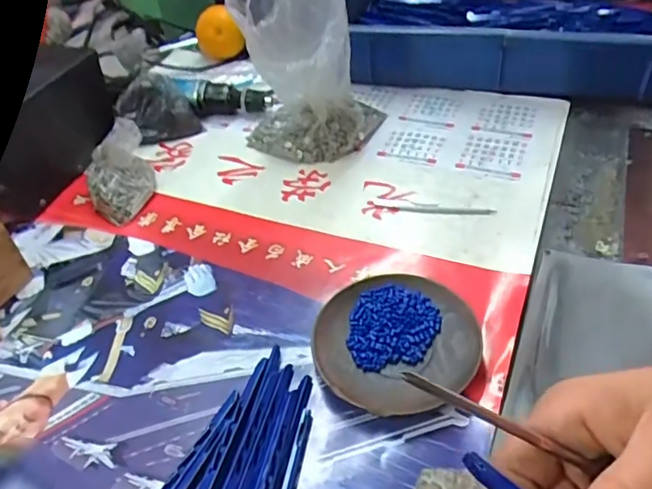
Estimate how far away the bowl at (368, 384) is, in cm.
38.9
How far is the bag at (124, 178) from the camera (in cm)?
53.5
